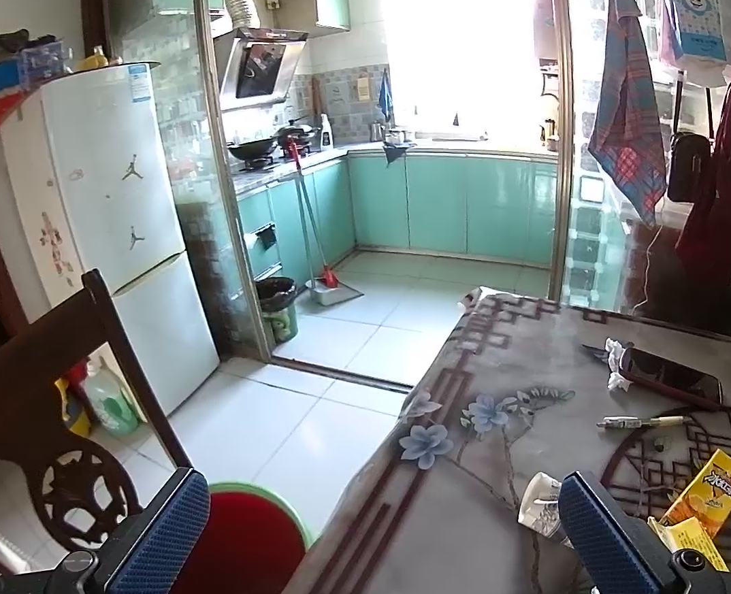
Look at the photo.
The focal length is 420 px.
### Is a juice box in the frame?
yes

